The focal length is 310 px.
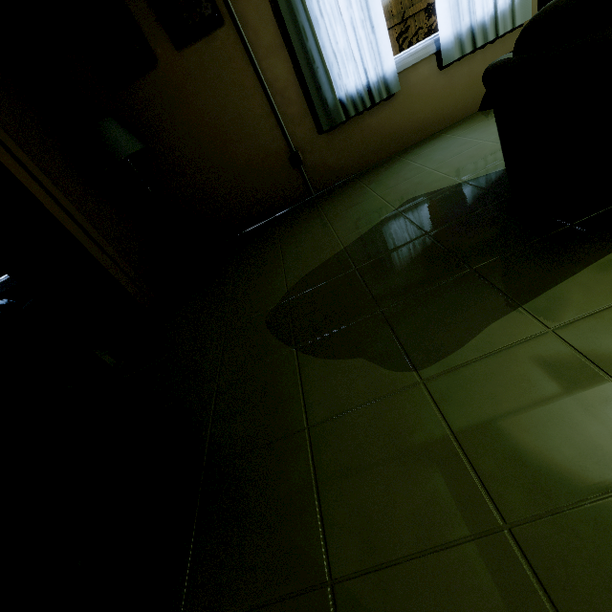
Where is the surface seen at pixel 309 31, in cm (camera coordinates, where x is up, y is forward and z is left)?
(247, 274, -3)

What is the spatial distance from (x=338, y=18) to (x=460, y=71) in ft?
4.41

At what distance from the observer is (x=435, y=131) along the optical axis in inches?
133

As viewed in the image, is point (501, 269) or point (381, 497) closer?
point (381, 497)

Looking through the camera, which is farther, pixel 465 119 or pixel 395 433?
pixel 465 119

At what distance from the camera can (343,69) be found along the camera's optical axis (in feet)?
9.63

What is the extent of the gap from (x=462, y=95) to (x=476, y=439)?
3648 mm

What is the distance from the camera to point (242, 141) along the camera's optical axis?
3201mm

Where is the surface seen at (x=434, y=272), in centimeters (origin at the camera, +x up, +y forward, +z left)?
(18, 166, -70)

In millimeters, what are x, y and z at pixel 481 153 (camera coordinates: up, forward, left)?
(1249, 2506, -1437)

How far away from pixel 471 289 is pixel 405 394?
2.09 ft

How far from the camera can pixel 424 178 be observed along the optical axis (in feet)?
8.62

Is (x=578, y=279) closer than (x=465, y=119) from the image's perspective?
Yes

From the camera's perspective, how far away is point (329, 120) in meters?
3.16

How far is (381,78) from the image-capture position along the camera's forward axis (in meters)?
3.02

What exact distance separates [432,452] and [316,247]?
1.83 meters

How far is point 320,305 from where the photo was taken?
1.89 m

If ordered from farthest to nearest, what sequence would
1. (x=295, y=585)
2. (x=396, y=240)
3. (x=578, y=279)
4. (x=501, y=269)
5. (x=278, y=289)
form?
(x=278, y=289) > (x=396, y=240) > (x=501, y=269) > (x=578, y=279) > (x=295, y=585)

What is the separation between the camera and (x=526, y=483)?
2.76 ft

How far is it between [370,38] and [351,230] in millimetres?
1923

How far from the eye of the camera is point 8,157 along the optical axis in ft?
7.03

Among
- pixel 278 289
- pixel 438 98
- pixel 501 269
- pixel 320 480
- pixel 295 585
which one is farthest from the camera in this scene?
pixel 438 98

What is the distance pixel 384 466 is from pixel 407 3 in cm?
892
